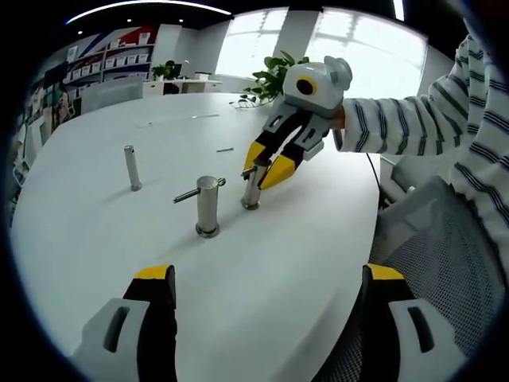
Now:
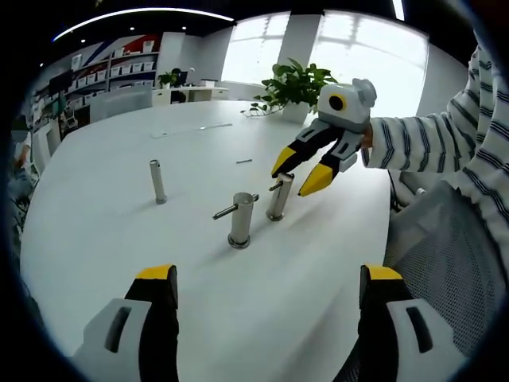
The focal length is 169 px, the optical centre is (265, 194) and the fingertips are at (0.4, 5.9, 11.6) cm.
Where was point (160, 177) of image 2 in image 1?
[134, 162]
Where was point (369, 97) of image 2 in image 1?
[343, 78]
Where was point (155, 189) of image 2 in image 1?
[130, 176]
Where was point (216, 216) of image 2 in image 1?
[176, 199]
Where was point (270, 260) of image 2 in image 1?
[239, 251]
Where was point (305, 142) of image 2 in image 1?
[273, 133]
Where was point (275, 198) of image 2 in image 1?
[250, 185]
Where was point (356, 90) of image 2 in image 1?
[329, 71]
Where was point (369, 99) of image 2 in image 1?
[343, 80]
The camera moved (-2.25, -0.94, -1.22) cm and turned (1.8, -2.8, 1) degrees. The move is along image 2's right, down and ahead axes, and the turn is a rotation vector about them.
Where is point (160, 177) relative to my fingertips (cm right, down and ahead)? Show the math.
Match in image 1: (134, 162)
Lens distortion: too large to triangulate
Depth ≈ 19.0 cm
Right of the camera ≈ -13.8 cm
Down from the camera ≈ -2.3 cm
Offset = (right, down, depth) - fingertips = (-13.8, -2.3, 19.0) - (0.4, 5.9, 11.6) = (-14.2, -8.2, 7.4) cm
Would closing now pinch that exact spot? no
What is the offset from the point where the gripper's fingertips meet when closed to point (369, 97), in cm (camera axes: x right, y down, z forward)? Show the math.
Match in image 1: (343, 78)
Lens distortion: too large to triangulate
Depth ≈ 17.7 cm
Right of the camera ≈ 14.8 cm
Down from the camera ≈ -13.8 cm
Offset = (right, down, depth) - fingertips = (14.8, -13.8, 17.7) - (0.4, 5.9, 11.6) = (14.4, -19.7, 6.1) cm
Would closing now pinch that exact spot? no
